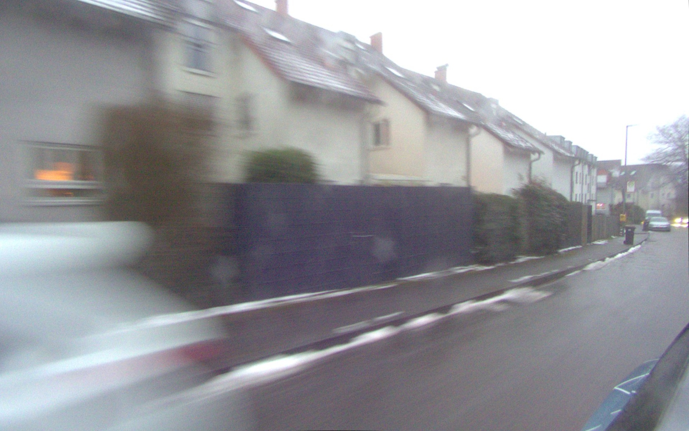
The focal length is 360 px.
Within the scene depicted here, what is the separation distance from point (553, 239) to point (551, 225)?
0.51 meters

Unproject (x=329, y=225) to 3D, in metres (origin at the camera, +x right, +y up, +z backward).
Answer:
(-0.17, -0.23, -5.97)

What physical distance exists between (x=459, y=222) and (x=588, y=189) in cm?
5445

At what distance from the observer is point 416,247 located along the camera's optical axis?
293 inches

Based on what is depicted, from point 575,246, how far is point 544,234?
4.10m

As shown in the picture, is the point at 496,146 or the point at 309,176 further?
the point at 496,146

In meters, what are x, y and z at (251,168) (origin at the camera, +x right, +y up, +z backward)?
(-2.18, 1.03, -8.81)

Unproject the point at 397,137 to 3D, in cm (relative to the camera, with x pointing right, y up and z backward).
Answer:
(243, 299, -1500)

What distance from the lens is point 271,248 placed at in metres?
5.25

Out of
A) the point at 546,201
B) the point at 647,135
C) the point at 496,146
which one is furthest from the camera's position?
the point at 647,135

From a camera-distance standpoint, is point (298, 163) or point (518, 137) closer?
point (298, 163)

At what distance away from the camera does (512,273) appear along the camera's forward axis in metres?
8.12

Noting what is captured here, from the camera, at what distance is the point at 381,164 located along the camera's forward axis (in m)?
15.8

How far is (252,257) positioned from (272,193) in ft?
3.08

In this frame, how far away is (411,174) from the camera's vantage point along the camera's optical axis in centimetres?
1442

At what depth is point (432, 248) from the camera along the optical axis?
309 inches

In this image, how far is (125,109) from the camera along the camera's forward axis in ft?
17.2

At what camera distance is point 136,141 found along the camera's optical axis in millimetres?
4700

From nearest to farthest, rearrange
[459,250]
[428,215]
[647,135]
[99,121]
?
[99,121], [428,215], [459,250], [647,135]

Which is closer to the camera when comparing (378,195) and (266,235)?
(266,235)

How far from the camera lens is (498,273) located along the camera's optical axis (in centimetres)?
811

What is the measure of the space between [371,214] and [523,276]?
394 cm

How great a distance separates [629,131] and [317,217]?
28.5 metres
